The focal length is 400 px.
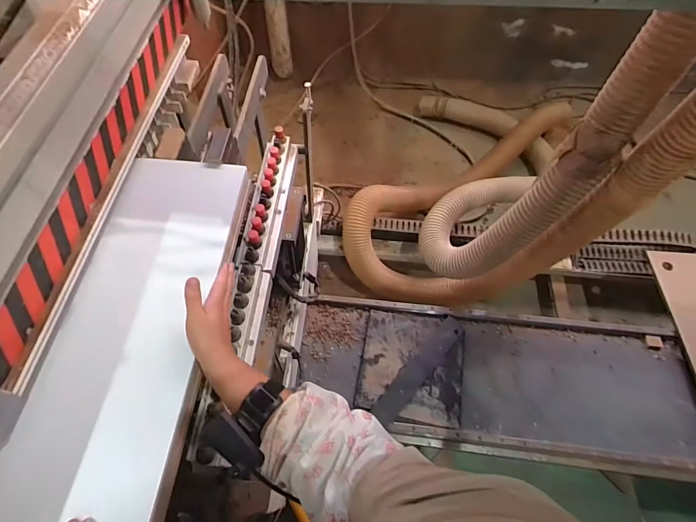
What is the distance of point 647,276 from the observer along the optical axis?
138.6 cm

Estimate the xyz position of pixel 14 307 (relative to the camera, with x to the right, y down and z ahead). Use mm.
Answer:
(-383, 53, 418)

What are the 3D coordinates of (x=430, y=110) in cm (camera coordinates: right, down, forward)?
(41.2, -76.9, 207.2)

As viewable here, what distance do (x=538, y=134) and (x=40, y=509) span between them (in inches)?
84.32

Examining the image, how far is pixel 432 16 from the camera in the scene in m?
1.926

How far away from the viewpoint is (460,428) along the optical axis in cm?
112.8

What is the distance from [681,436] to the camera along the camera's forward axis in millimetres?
1121

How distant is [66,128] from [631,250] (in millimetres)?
1715

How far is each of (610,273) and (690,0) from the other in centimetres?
149.2

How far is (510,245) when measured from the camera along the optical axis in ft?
3.884

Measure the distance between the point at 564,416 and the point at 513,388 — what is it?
13.6 cm

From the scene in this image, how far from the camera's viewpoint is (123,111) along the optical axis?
0.594 m

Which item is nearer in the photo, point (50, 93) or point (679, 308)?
point (50, 93)

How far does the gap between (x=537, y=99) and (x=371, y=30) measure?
1.002 m

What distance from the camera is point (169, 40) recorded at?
0.714 m

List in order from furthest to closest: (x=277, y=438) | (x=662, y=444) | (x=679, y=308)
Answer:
(x=679, y=308), (x=662, y=444), (x=277, y=438)

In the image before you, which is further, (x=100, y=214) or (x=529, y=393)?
(x=529, y=393)

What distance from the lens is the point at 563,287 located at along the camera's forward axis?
157.7 centimetres

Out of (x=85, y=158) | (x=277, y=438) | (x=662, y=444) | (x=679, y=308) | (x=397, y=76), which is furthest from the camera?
(x=397, y=76)

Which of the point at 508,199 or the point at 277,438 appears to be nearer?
the point at 277,438

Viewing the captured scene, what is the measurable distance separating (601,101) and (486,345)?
27.48 inches

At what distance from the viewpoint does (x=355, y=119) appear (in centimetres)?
205.0

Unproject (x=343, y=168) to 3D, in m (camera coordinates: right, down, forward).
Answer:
(-0.035, -0.484, 2.070)
